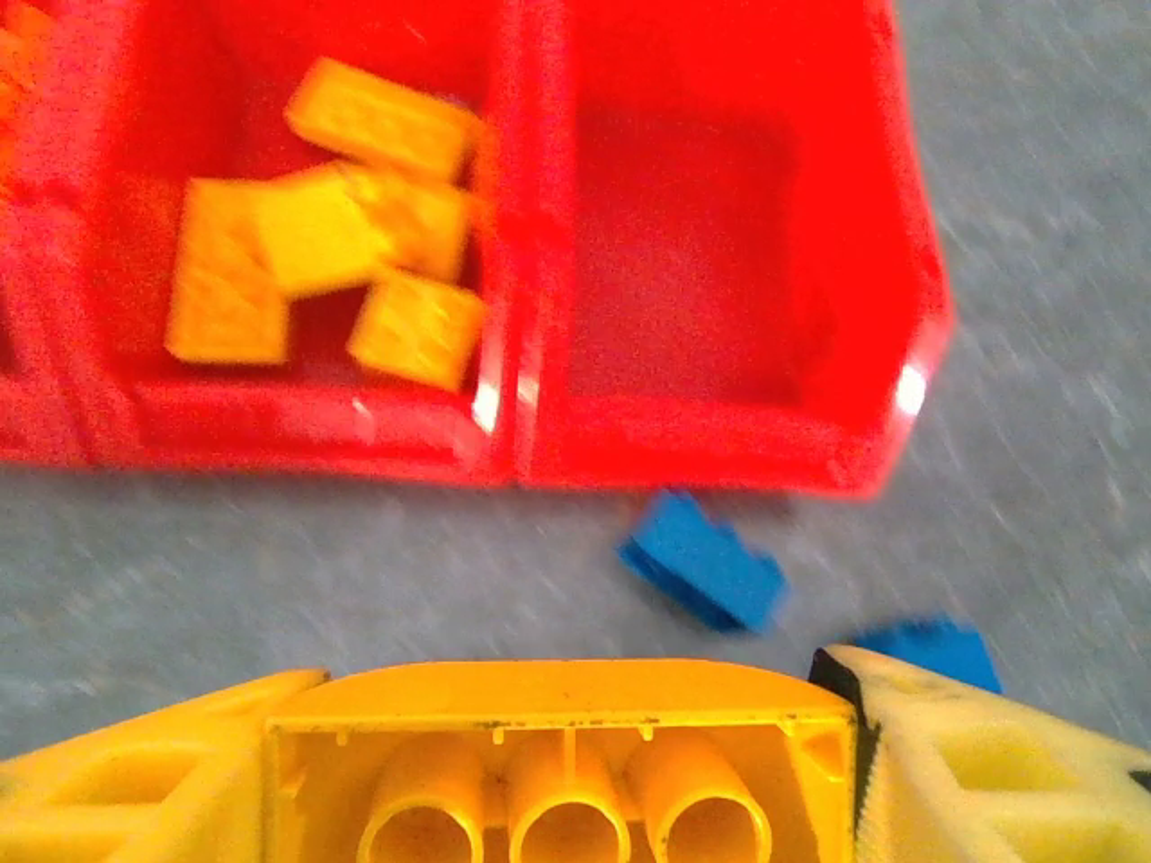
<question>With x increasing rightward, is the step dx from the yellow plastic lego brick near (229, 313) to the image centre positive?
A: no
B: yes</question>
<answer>B</answer>
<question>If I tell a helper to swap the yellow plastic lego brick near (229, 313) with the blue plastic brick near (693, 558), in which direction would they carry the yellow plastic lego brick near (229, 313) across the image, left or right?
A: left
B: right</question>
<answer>B</answer>
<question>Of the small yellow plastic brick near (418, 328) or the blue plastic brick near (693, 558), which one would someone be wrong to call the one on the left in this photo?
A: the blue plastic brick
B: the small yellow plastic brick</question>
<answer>A</answer>
